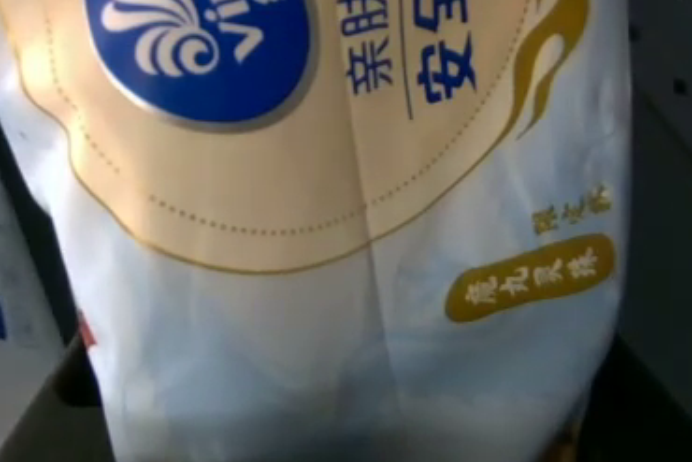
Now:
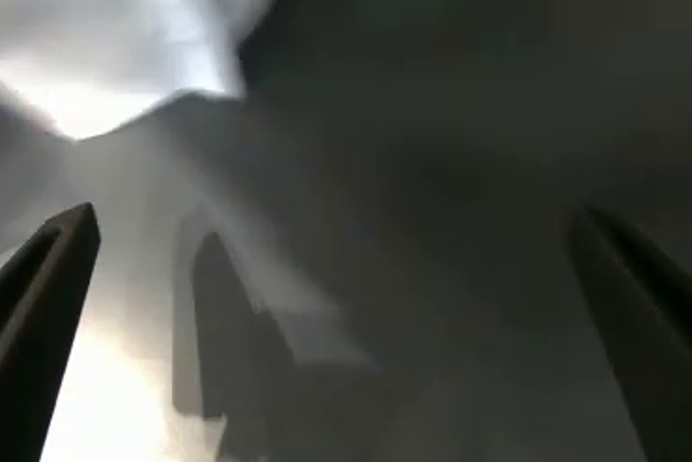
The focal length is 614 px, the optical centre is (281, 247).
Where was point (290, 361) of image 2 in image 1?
out of view
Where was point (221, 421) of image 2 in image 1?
out of view
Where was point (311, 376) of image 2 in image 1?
out of view
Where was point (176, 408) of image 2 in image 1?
out of view
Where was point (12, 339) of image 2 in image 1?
on the gripper
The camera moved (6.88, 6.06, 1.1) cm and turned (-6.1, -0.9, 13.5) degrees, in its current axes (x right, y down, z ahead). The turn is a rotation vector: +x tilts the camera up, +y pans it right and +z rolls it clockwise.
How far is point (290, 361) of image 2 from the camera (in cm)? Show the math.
Same point in image 1: out of view, so can't triangulate
Depth ≈ 16.3 cm
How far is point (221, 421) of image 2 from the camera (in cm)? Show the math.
Same point in image 1: out of view, so can't triangulate
Depth ≈ 16.4 cm
